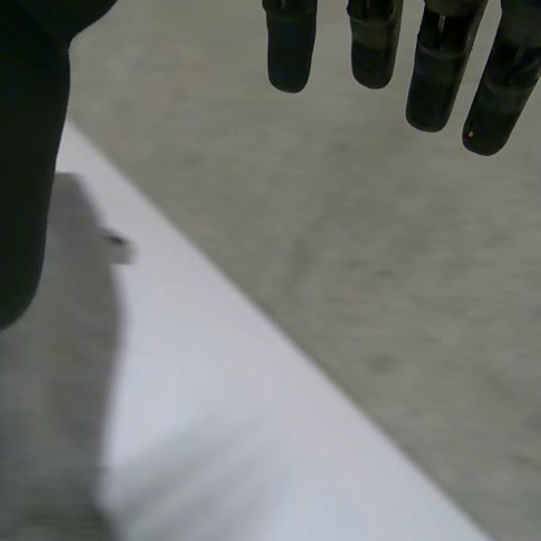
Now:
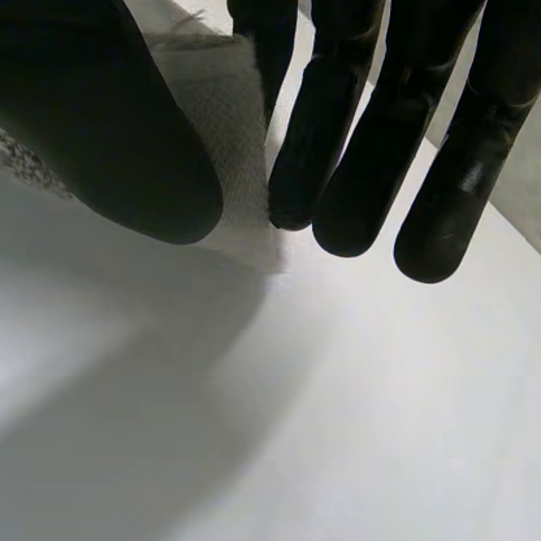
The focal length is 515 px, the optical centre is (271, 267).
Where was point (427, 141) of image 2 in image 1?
[394, 448]
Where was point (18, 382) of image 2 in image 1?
out of view
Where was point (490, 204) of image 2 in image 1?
[466, 518]
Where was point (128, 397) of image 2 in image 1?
out of view
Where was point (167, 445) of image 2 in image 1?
out of view
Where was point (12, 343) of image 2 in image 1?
out of view
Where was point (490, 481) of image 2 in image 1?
out of view
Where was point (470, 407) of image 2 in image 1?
out of view
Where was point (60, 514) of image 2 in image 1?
out of view
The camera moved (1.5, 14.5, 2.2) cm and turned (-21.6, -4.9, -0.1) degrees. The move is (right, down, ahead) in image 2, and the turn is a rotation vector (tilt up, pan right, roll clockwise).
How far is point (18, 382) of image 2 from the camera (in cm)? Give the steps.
Match in image 1: out of view, so can't triangulate
Estimated depth ≈ 21.2 cm
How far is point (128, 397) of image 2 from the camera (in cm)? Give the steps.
Match in image 1: out of view, so can't triangulate
Estimated depth ≈ 23.4 cm
